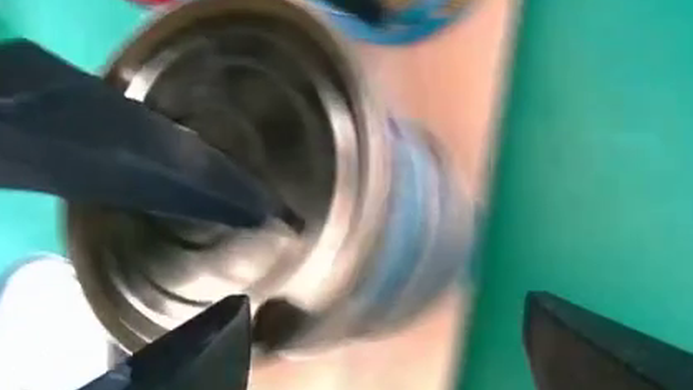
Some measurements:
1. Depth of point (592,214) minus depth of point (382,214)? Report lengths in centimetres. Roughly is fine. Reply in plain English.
Around 13 cm, I think.
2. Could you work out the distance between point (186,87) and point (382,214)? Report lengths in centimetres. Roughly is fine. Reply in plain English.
Roughly 6 cm.
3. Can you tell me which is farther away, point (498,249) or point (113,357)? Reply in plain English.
Point (498,249) is further.
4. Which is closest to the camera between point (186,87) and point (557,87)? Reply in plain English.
Point (186,87).
